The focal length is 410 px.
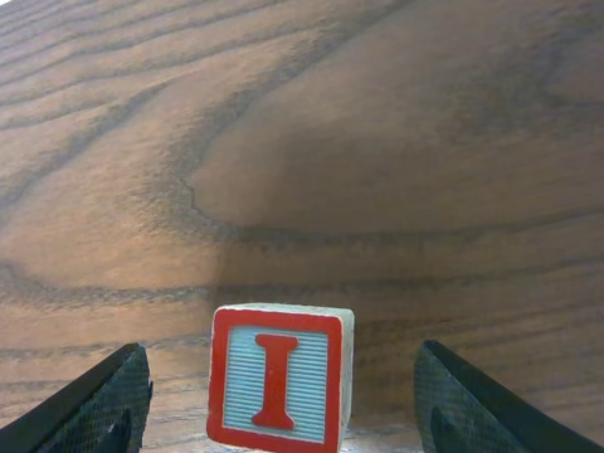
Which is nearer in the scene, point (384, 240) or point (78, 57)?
point (384, 240)

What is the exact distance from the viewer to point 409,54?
126 mm

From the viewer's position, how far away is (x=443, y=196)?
0.385 feet

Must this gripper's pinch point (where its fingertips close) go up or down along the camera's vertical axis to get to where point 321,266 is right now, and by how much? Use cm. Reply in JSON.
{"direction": "up", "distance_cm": 2.3}

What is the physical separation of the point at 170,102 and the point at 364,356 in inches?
4.12

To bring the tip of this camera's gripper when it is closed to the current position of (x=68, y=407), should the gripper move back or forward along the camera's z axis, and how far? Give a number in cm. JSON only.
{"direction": "back", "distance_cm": 3.0}

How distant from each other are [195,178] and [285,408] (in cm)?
7.8

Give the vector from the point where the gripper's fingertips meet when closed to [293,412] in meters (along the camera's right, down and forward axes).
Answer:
(0.005, 0.005, -0.009)

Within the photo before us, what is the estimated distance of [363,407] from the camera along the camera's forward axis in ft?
0.369

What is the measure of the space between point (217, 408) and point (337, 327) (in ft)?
0.106

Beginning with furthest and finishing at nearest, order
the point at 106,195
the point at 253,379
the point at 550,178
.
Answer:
the point at 106,195 → the point at 550,178 → the point at 253,379

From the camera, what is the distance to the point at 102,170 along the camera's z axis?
141mm

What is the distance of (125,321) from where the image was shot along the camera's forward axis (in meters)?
0.130

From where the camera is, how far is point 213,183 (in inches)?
5.18

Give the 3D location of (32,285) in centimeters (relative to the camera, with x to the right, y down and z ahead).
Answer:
(-9.6, 2.1, 13.9)

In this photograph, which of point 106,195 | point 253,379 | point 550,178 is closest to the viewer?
point 253,379

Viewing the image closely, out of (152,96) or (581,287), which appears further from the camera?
(152,96)

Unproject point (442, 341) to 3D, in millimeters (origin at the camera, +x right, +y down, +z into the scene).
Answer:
(37, 31, 112)

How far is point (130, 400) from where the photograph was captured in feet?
0.279

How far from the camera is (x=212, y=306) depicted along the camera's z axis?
12.5 centimetres

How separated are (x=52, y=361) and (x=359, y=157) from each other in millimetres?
122

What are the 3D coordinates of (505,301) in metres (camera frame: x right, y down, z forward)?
(0.053, 0.020, 0.110)

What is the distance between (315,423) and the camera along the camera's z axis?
0.085 meters

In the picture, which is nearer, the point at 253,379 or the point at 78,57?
the point at 253,379

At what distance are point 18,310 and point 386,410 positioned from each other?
5.06 inches

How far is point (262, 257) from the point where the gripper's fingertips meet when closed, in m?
0.039

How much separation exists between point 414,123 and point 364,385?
0.076m
